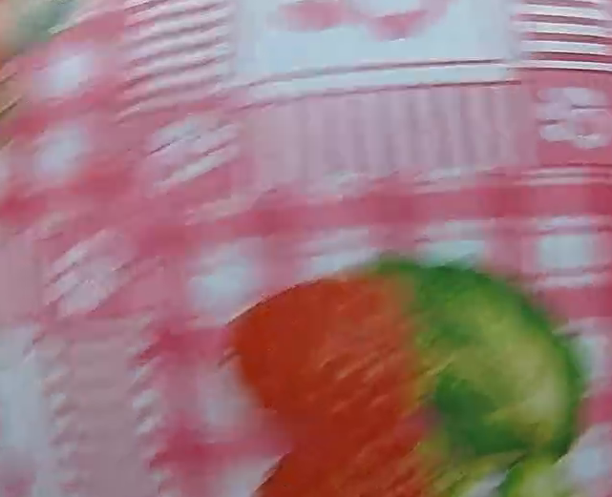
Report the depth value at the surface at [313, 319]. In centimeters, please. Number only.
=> 15.1
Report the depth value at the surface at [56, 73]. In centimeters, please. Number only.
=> 17.8
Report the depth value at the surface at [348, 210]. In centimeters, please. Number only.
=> 15.6
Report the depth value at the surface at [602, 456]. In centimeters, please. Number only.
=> 13.5
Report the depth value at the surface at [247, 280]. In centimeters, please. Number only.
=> 15.5
